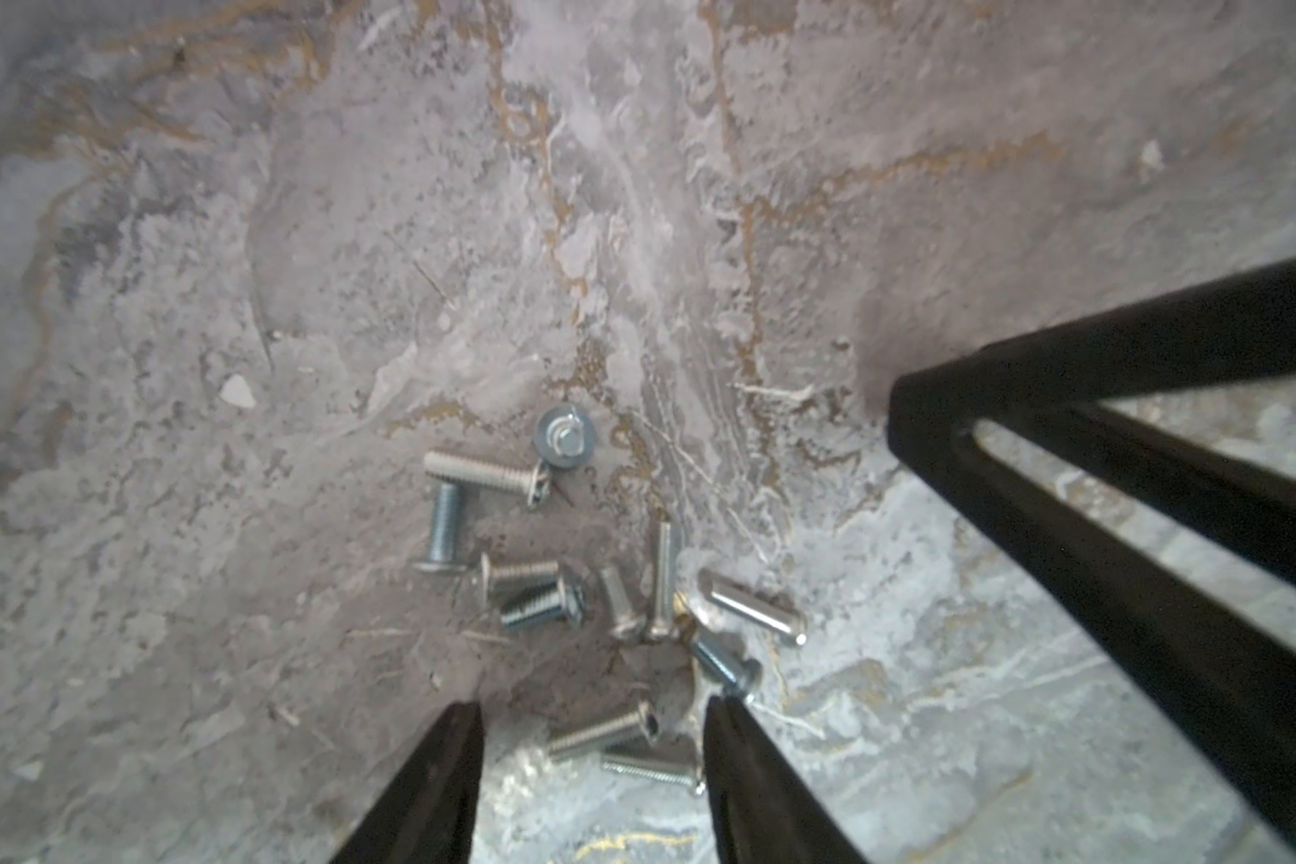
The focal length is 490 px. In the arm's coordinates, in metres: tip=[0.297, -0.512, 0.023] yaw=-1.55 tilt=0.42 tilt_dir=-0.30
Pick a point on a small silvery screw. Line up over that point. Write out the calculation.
Small silvery screw: at (544, 604)
Spot straight below the gripper: (590, 702)
Error right in the picture ≈ -0.009 m
Error up in the picture ≈ 0.020 m
Picture right, in the arm's axes = (cos(yaw), sin(yaw)) = (cos(-1.55), sin(-1.55)) = (0.021, -1.000)
Picture up, in the arm's axes = (-sin(yaw), cos(yaw)) = (1.000, 0.021)
Move = error right * picture right + error up * picture up = -0.009 * (0.021, -1.000) + 0.020 * (1.000, 0.021) = (0.020, 0.009) m
Goal = tip + move = (0.297, -0.512) + (0.020, 0.009) = (0.317, -0.503) m
Length of the move = sqrt(0.020^2 + 0.009^2) = 0.022 m
Lined up before the move (within 0.02 m)? 0.022 >= 0.02, so no
